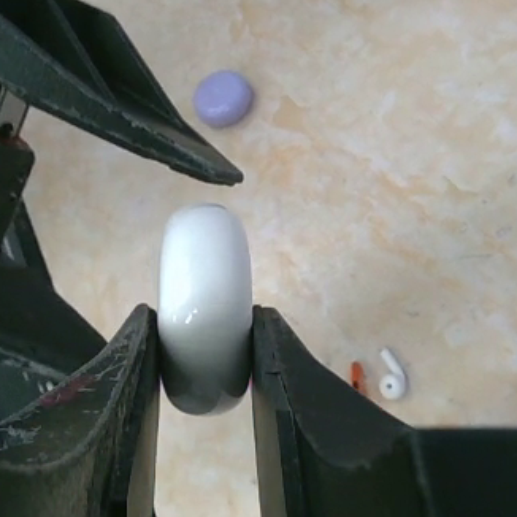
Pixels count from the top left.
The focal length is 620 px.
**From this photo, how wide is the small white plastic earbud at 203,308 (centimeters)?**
1.9 cm

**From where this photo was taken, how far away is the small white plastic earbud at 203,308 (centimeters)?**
12.4 cm

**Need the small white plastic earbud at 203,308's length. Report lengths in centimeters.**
4.5 cm

